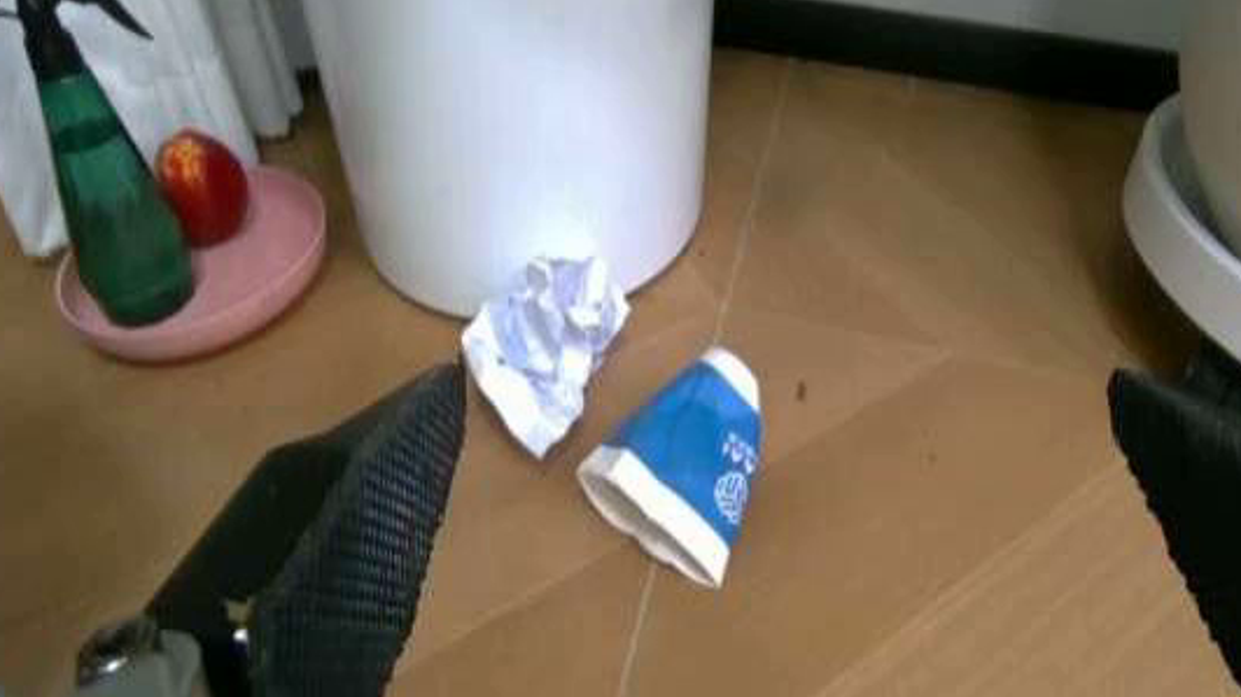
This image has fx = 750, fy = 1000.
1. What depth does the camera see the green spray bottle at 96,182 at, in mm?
585
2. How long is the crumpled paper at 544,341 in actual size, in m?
0.134
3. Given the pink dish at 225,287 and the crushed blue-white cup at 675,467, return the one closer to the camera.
crushed blue-white cup
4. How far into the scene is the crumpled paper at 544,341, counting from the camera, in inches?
22.7
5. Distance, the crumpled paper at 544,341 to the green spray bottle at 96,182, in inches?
14.6
